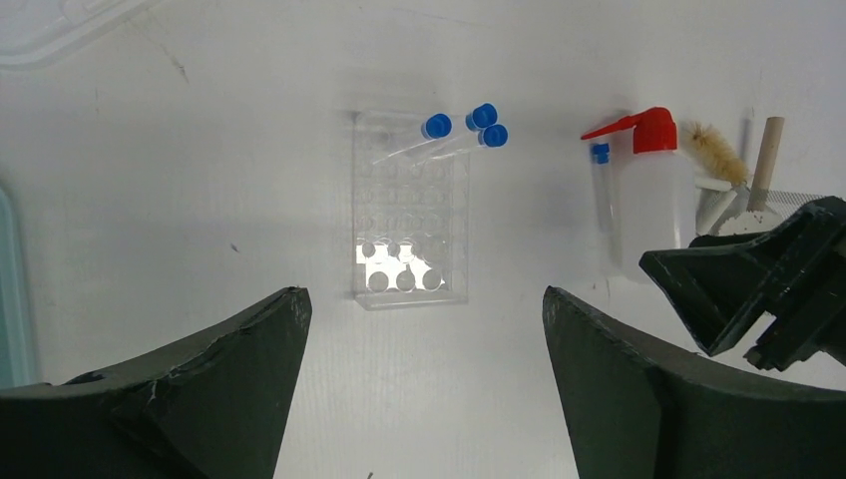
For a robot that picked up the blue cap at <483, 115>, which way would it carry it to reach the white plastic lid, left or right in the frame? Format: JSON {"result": "left"}
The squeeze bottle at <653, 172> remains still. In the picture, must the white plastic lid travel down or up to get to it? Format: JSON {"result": "down"}
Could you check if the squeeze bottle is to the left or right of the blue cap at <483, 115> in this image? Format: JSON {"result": "right"}
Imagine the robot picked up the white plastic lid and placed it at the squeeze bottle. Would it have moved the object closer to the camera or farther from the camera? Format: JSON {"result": "farther"}
